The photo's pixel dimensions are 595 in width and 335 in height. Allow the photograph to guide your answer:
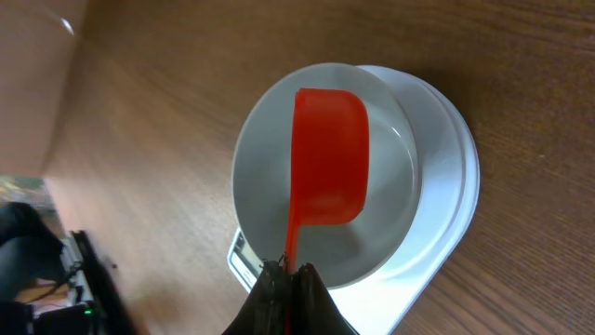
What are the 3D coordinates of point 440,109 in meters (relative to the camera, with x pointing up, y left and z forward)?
(0.032, -0.082, 0.169)

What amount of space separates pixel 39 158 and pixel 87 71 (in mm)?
314

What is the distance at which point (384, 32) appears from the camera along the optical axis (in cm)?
23.8

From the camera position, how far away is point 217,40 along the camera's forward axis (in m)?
0.375

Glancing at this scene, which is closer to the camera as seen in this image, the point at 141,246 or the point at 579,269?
the point at 579,269

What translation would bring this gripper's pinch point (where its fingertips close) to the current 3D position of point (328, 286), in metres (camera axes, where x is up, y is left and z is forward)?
(-0.024, -0.017, 0.053)

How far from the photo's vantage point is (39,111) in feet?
2.437

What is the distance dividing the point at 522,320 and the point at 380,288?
77 mm

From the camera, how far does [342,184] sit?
0.327 feet

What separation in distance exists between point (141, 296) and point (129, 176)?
184mm

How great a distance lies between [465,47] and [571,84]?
0.062m

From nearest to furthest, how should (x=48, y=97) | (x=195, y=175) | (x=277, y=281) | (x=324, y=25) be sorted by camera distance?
(x=277, y=281) → (x=324, y=25) → (x=195, y=175) → (x=48, y=97)

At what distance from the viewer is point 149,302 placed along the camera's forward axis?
0.406m

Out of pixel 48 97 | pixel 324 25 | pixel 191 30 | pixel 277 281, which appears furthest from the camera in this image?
pixel 48 97

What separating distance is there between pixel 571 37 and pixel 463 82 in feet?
0.182

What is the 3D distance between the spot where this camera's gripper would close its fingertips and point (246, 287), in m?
0.202

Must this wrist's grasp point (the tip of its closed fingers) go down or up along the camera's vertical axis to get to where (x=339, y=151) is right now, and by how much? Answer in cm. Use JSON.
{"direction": "up", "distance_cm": 4.0}

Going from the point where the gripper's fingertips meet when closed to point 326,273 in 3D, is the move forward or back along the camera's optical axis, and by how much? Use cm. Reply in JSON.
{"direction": "forward", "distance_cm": 7.0}

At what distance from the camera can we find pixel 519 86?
18.0cm

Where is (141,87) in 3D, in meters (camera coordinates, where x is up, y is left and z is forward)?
(0.130, 0.250, 0.489)

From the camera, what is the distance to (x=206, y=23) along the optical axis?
0.392 m

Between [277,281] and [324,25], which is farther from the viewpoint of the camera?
[324,25]

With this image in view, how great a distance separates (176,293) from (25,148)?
2.278ft

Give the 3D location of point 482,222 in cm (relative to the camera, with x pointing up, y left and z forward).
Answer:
(-3.4, -11.5, 18.4)

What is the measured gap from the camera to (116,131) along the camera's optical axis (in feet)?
1.747

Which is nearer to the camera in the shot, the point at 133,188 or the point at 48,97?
the point at 133,188

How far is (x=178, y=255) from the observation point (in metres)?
0.375
